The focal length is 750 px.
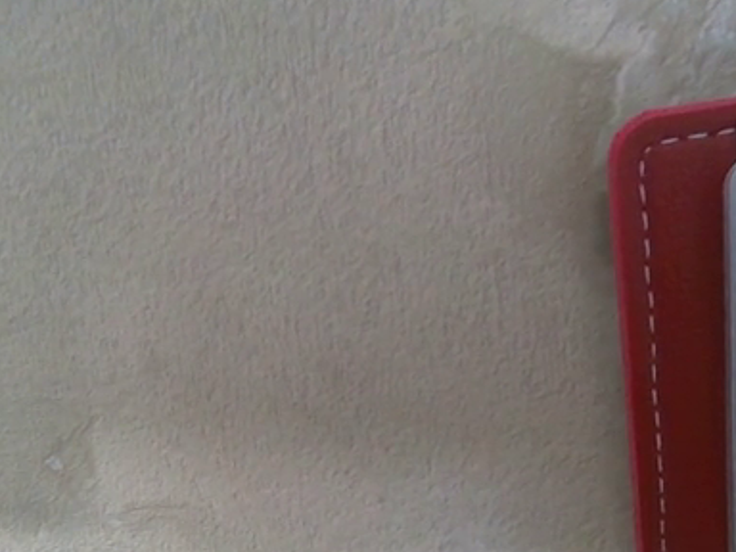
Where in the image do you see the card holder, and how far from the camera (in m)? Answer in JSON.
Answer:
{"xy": [683, 464], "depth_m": 0.091}

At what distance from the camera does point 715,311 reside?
0.287 feet

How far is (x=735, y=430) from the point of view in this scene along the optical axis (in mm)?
89

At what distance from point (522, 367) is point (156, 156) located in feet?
0.179

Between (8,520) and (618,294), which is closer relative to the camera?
(618,294)

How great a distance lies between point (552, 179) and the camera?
0.090 meters

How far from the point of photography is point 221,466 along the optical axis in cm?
10.4

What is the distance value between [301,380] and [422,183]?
3.1cm

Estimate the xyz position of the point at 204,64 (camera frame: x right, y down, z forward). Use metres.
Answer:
(-0.020, -0.026, 0.097)

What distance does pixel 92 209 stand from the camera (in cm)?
10.2

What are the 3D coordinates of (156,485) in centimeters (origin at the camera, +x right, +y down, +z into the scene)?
(-3.1, 3.0, 10.7)

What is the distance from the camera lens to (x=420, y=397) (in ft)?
0.319

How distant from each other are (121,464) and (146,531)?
11 millimetres

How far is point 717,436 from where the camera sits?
0.294 feet

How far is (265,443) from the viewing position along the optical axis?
103 mm
